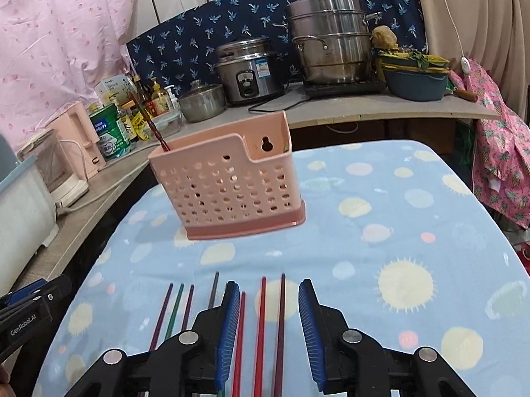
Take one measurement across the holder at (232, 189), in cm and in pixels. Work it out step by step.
True span ≈ 16.0 cm
Edge pixels: (215, 126), (238, 236)
Span in pixels = √((238 − 215)² + (236 − 126)²) = 112 px
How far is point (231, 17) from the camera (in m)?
0.850
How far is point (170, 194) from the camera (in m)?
0.341
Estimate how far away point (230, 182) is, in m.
0.315
